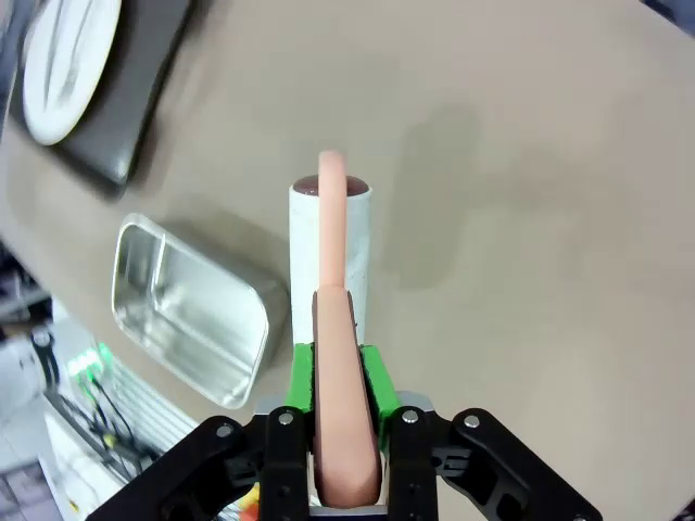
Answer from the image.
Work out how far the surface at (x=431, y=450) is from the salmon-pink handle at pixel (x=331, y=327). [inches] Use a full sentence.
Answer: The segment joining the surface at (x=431, y=450) and the salmon-pink handle at pixel (x=331, y=327) has a length of 2.6 in.
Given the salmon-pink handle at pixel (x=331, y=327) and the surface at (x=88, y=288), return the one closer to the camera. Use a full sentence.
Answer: Out of the salmon-pink handle at pixel (x=331, y=327) and the surface at (x=88, y=288), closest to the camera is the salmon-pink handle at pixel (x=331, y=327).
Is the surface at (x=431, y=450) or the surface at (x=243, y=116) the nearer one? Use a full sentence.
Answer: Measured from the camera, the closer of the surface at (x=431, y=450) and the surface at (x=243, y=116) is the surface at (x=431, y=450).
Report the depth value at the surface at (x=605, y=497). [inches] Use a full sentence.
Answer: From where the picture was taken, the surface at (x=605, y=497) is about 11.5 in away.
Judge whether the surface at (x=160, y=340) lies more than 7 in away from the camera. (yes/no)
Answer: Yes
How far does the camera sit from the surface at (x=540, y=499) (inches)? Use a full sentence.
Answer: The depth of the surface at (x=540, y=499) is 2.9 in.
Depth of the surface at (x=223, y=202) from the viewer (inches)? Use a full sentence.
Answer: Relative to the camera, the surface at (x=223, y=202) sits at a depth of 13.8 in.
